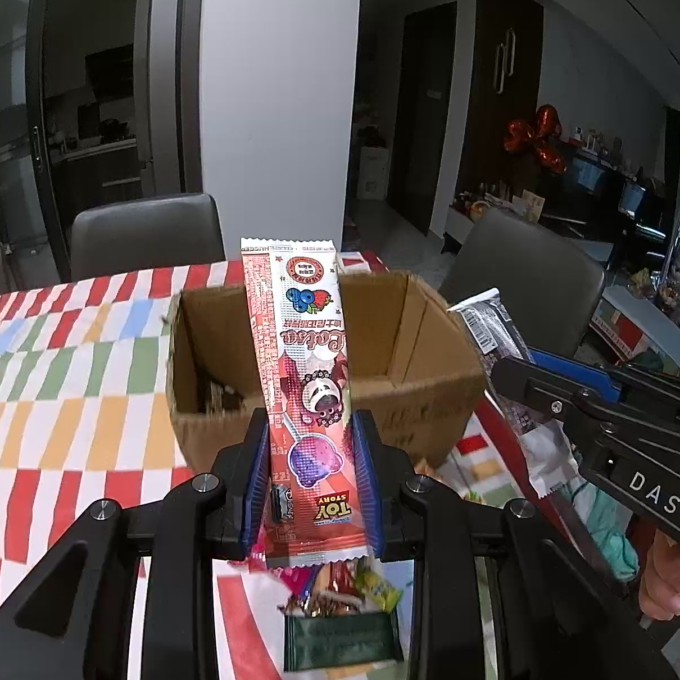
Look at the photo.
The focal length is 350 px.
Pushing the cardboard box at pixel x=433, y=399 to the cloth at pixel x=42, y=412 moves it, in depth from the camera, farther
The red candy wrapper at pixel x=314, y=521 is placed, relative to the cloth at pixel x=42, y=412, to the right in this shot.
Left/right direction to push the cloth at pixel x=42, y=412 to the cardboard box at pixel x=433, y=399: right.
the cloth at pixel x=42, y=412 is the destination; in depth from the camera, the red candy wrapper at pixel x=314, y=521 goes farther
